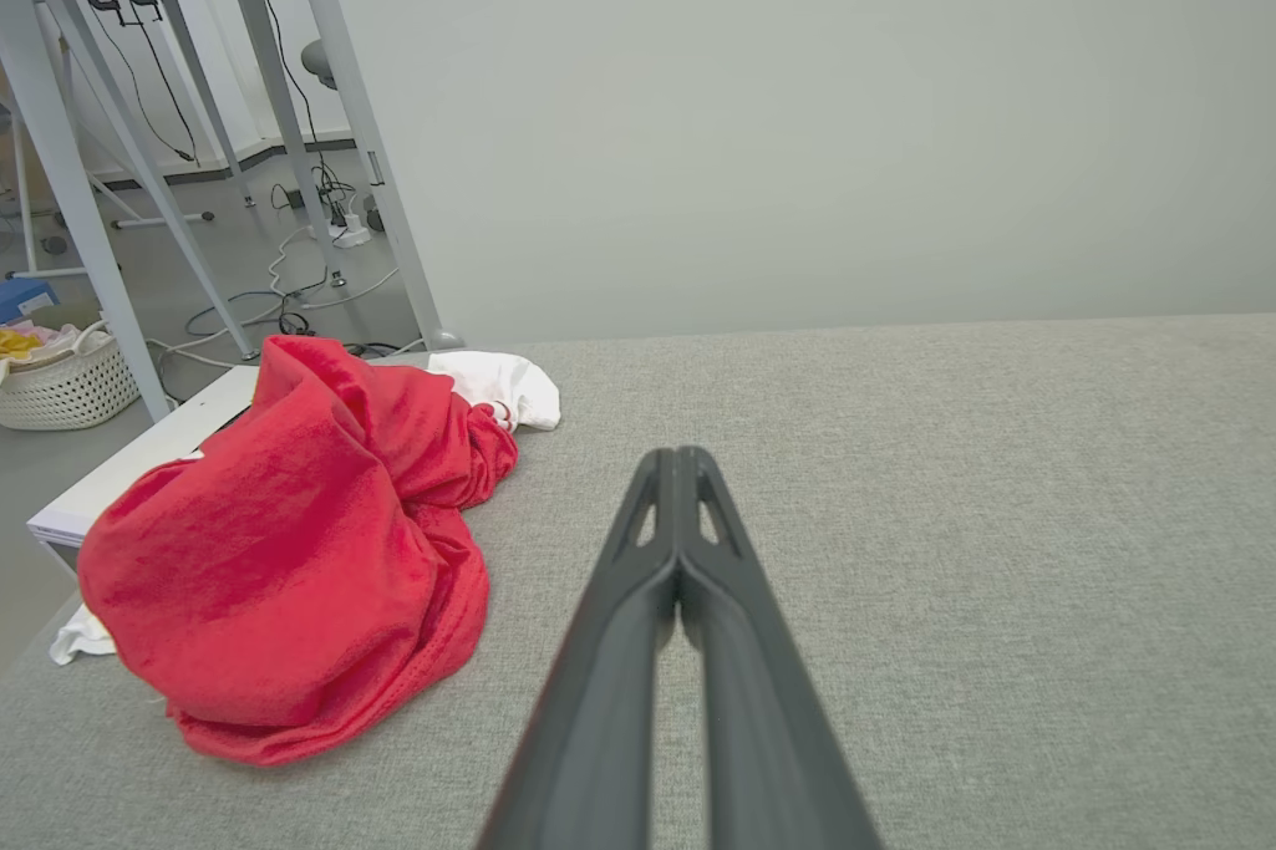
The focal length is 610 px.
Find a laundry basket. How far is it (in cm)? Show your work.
Location: (55, 378)
Endpoints: (38, 360), (74, 430)
Size in the image = sqrt((74 - 38)**2 + (430 - 360)**2) = 79 px
Actual size ~ 14.0 cm
Distance from the camera = focal length * actual size / size in the image = 610 * 14.0 / 79 = 108.1 cm
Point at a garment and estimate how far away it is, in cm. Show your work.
Location: (291, 559)
Endpoints: (222, 757), (361, 360)
Size in the image = sqrt((361 - 222)**2 + (757 - 360)**2) = 421 px
Actual size ~ 16.5 cm
Distance from the camera = focal length * actual size / size in the image = 610 * 16.5 / 421 = 23.9 cm
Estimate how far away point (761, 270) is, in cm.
67.7
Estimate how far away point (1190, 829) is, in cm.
18.2
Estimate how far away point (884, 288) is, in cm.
67.7
